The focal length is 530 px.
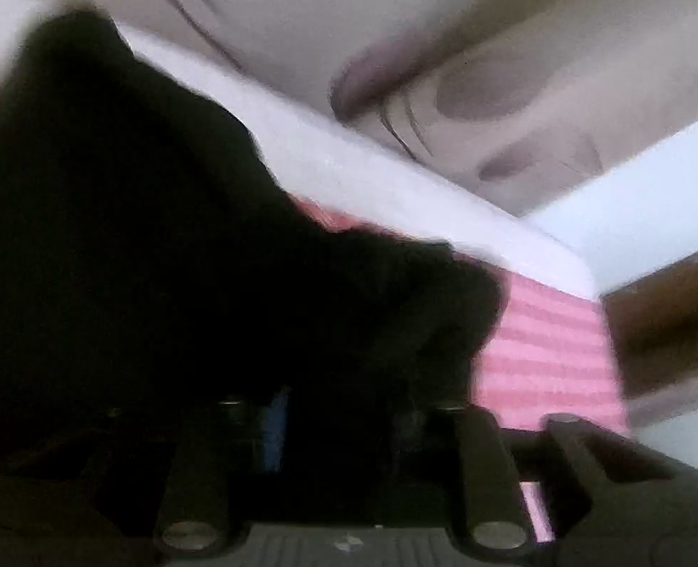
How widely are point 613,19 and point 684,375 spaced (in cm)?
112.6

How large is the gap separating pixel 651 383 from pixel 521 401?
983 millimetres

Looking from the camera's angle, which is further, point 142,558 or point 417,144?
point 417,144

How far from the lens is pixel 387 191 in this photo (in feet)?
1.195

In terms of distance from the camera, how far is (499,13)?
11.06 inches

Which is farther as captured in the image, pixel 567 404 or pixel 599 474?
pixel 567 404

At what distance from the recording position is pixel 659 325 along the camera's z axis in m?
1.096

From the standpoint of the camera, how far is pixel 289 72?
1.060ft

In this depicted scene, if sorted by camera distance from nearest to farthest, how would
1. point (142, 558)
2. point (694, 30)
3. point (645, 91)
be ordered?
point (142, 558) < point (694, 30) < point (645, 91)

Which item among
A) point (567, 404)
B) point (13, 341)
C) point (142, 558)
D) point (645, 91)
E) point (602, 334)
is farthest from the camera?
point (602, 334)

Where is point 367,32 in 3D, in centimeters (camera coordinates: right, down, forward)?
(1.1, -15.4, 30.1)

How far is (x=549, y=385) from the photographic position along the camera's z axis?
42.7cm

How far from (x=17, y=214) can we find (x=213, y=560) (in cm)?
16.9

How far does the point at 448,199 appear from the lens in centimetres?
41.6

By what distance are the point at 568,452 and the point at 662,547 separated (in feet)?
0.096

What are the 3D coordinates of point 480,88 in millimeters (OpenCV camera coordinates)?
(84, -124, 316)

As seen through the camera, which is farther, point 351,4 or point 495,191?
point 495,191

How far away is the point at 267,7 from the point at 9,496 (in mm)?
283

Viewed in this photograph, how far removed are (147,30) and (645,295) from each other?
3.102ft

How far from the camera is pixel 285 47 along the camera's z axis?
0.304m

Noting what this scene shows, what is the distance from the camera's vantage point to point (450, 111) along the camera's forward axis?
33.8cm

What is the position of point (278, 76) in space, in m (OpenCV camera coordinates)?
(-0.046, -0.134, 0.325)

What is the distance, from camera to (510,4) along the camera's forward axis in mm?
274
